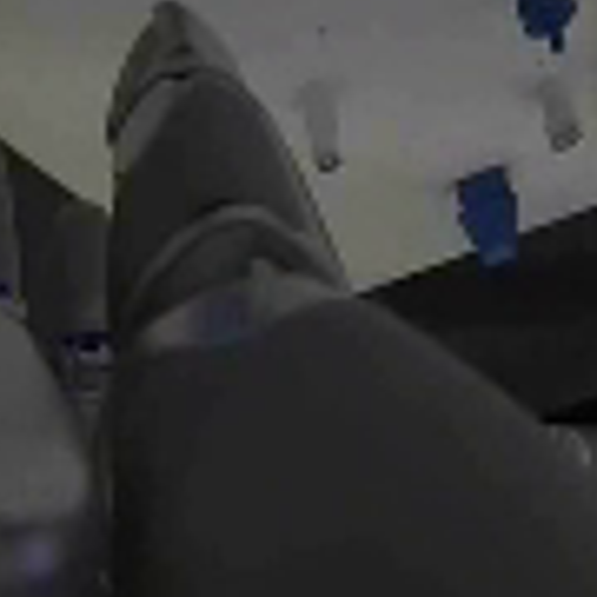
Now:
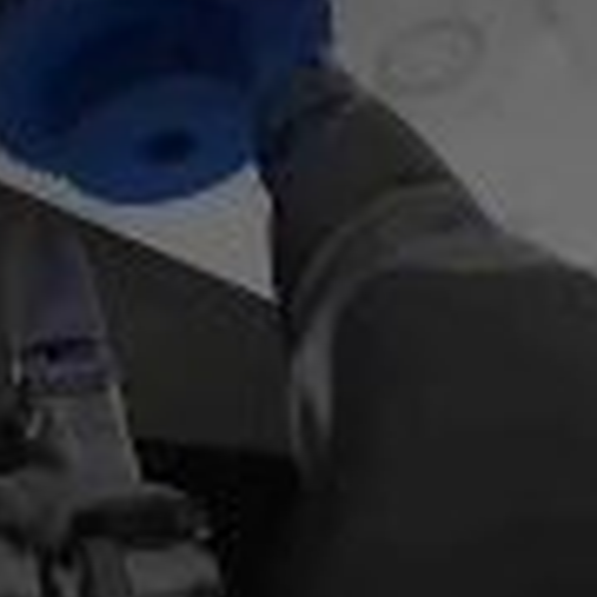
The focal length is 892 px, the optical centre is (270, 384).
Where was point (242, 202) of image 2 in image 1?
out of view
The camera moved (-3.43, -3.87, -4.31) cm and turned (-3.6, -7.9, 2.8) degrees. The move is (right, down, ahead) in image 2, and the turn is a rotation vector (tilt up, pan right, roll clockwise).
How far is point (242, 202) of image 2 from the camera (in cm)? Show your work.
Same point in image 1: out of view, so can't triangulate
Depth by eye ~ 21.6 cm
